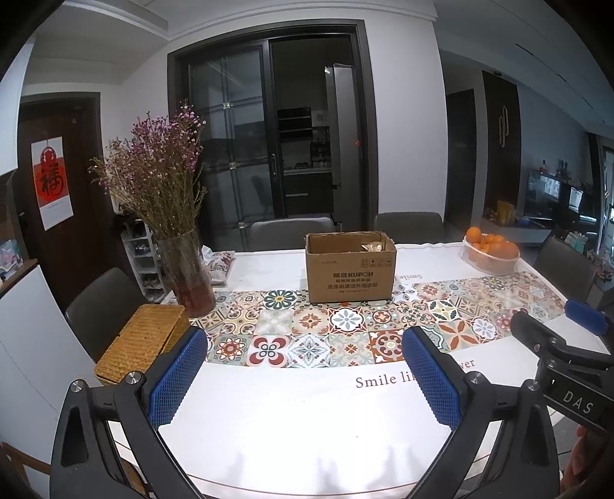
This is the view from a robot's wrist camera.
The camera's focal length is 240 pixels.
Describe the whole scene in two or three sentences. A dining table with a white cover and a band of colourful tile designs fills the middle of a room, with dark chairs around it. On it are a cardboard box, a bowl of orange fruit, a woven box and a tall vase of dried purple-pink flowers. Behind it, a dark-framed sliding glass door leads to a kitchen, and black robot arms with blue pads reach in from the bottom and right.
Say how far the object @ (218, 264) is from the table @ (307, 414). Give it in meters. 0.597 metres.
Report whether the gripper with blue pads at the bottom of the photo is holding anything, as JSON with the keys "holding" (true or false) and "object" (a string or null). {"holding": false, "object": null}
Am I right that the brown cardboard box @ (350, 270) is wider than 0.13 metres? Yes.
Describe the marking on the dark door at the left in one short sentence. It has a red and white hanging sheet with a large dark Chinese character on the red part.
